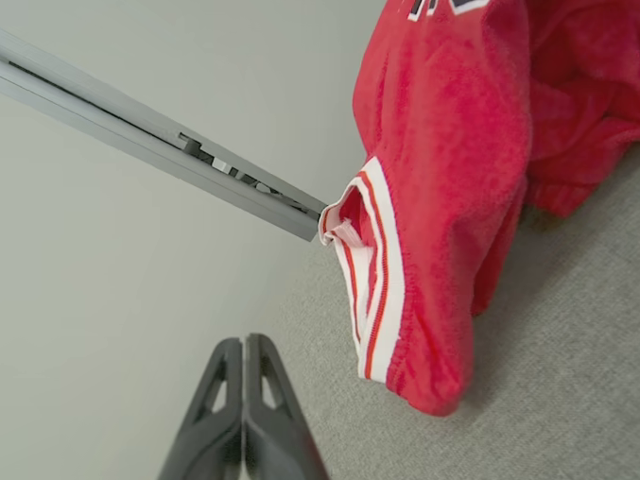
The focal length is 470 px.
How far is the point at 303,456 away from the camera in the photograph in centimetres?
6.7

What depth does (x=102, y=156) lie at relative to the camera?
2.123ft

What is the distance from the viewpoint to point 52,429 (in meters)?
0.80

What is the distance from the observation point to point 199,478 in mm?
62

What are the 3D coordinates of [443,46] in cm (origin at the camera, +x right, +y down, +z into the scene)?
(4.1, -6.5, 17.8)

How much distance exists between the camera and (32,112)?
608 mm

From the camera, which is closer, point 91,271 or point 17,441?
point 91,271

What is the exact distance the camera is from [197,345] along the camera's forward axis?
2.566ft

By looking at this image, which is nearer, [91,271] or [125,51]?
[125,51]

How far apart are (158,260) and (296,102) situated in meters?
0.31

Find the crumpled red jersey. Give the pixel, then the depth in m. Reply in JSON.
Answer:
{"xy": [449, 121], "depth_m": 0.174}

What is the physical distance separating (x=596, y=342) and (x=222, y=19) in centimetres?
59.3

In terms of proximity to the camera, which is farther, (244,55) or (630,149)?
(244,55)

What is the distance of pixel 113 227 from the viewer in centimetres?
68.5

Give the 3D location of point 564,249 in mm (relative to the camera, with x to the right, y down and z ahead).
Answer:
(93, 5, 197)

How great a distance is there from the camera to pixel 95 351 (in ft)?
2.47

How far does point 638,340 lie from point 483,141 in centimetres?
8.0
